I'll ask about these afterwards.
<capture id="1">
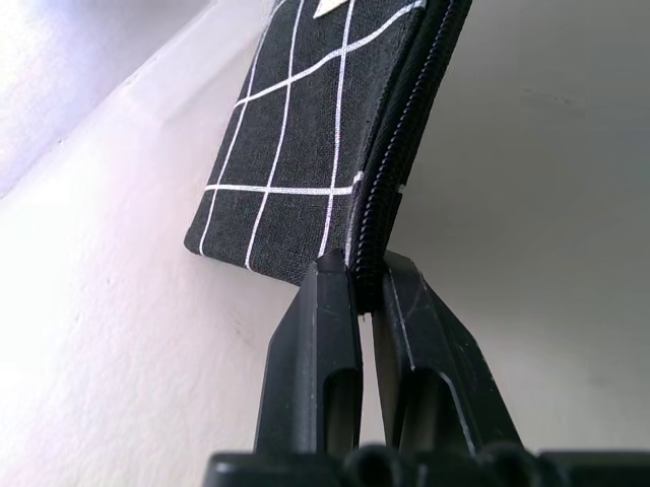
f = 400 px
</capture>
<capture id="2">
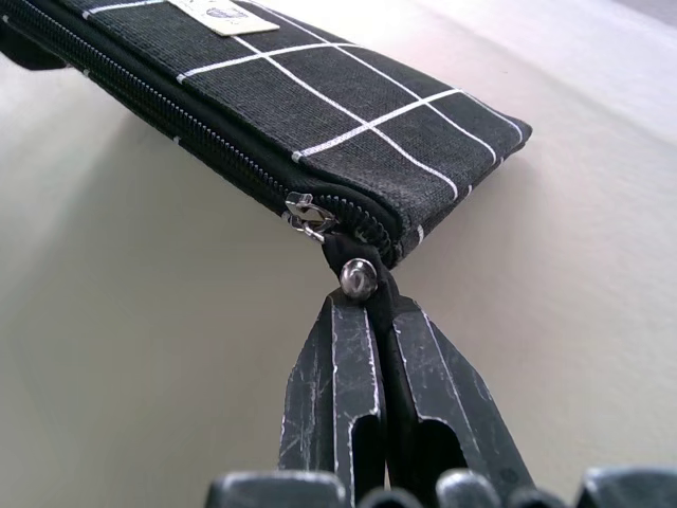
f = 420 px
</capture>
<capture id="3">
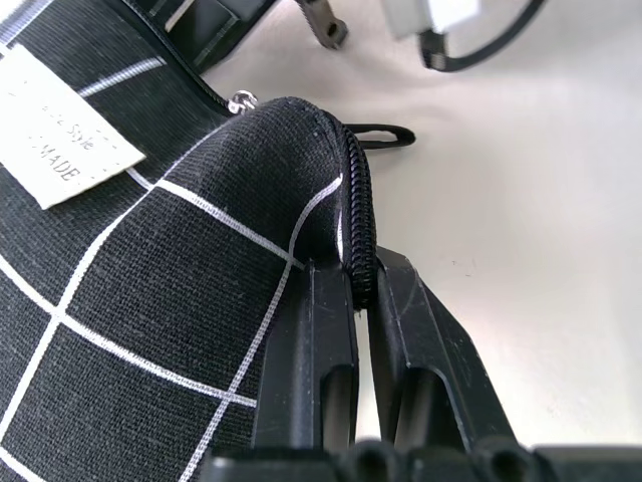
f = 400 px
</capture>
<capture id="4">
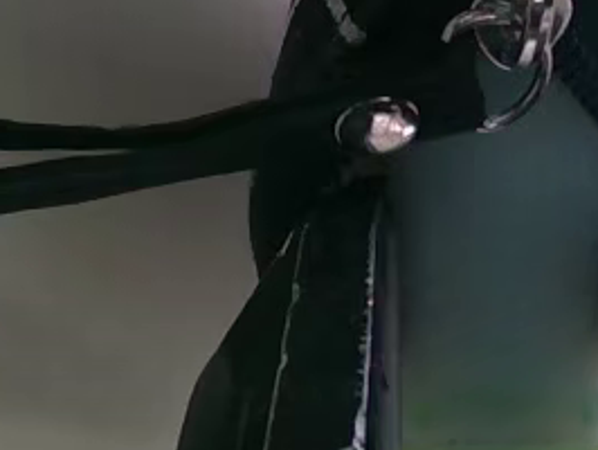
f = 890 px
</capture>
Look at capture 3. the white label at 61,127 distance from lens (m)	0.102
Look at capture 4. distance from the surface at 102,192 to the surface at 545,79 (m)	0.041
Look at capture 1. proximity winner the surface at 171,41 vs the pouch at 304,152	pouch at 304,152
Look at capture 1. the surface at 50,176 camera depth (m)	0.226
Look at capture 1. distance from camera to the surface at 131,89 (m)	0.240
